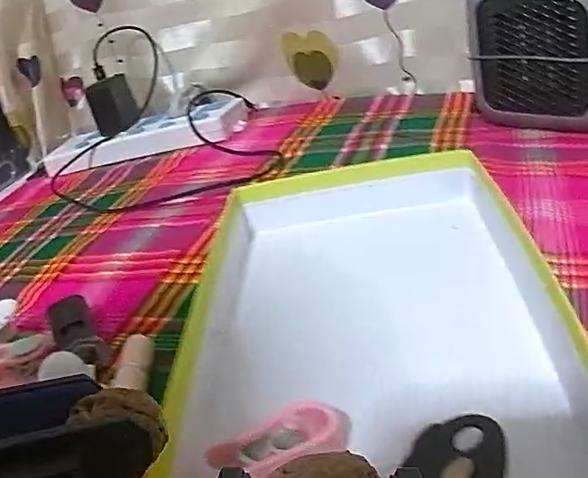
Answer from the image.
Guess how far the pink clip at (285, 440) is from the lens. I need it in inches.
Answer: 7.3 inches
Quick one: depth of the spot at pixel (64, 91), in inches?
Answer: 29.0 inches
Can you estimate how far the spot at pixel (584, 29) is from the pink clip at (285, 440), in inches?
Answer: 14.9 inches
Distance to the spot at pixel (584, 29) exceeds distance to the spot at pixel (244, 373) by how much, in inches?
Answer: 4.9 inches
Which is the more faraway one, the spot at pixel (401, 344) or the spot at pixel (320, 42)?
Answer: the spot at pixel (320, 42)
